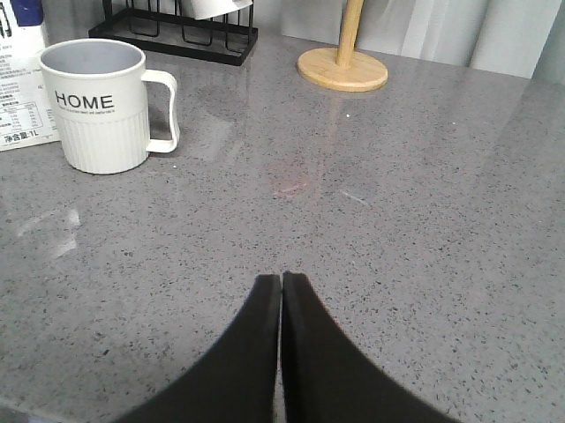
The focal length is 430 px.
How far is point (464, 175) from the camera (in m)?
0.463
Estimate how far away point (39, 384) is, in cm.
24.4
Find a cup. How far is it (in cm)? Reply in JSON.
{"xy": [94, 77], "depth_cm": 34.0}
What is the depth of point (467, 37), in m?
0.712
